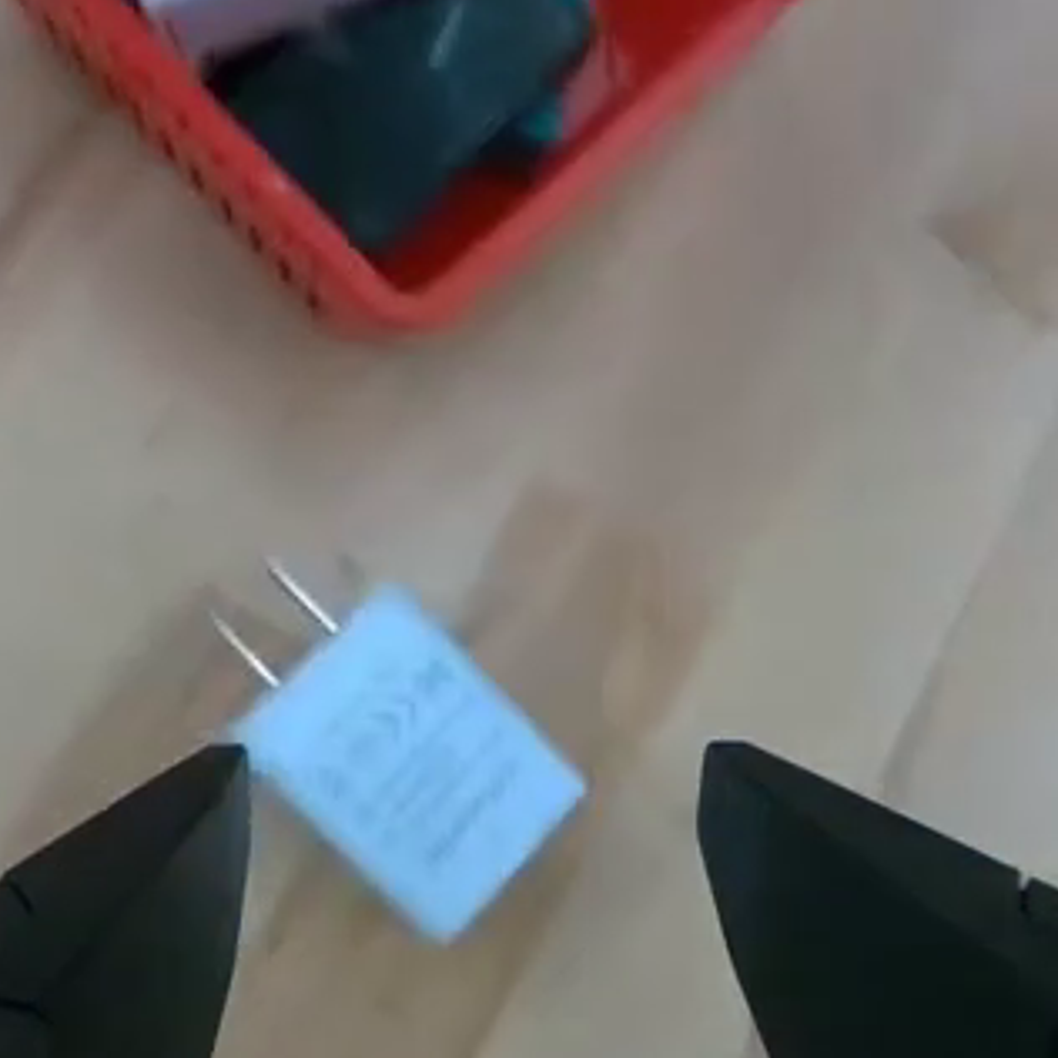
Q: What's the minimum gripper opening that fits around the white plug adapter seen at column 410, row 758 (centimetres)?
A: around 4.9 cm
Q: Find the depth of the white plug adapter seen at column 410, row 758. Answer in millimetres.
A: around 171 mm
